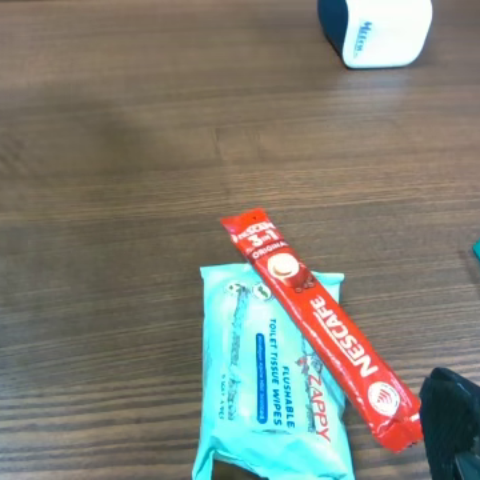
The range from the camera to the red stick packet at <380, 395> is 0.200 m.
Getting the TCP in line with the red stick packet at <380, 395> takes 0.084 m to the right and 0.080 m down.
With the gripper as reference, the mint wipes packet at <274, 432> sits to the right.
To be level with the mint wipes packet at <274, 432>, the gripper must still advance 0.062 m.
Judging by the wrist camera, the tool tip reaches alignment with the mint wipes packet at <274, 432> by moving down.
